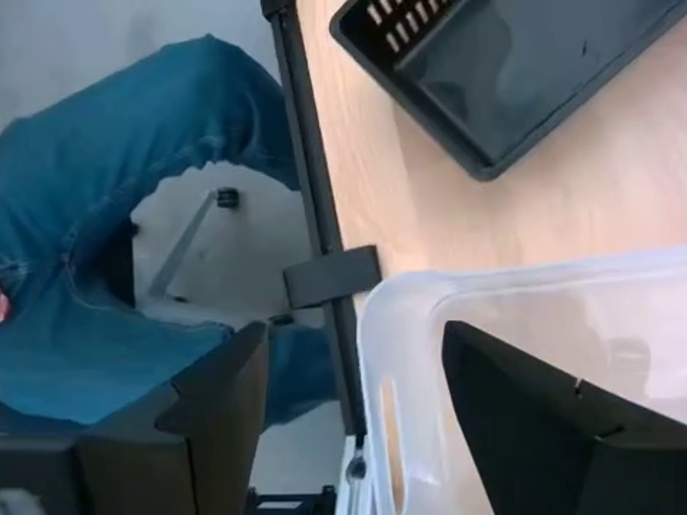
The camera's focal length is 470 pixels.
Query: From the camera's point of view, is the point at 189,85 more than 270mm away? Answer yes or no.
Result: Yes
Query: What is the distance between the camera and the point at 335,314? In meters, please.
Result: The point at 335,314 sits about 0.276m away.
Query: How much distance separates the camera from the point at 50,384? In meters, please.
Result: 0.454m.
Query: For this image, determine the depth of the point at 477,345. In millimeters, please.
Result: The depth is 91mm.
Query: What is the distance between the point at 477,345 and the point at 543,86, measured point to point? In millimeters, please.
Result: Best guess: 203mm.
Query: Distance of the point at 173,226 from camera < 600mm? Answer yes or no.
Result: No
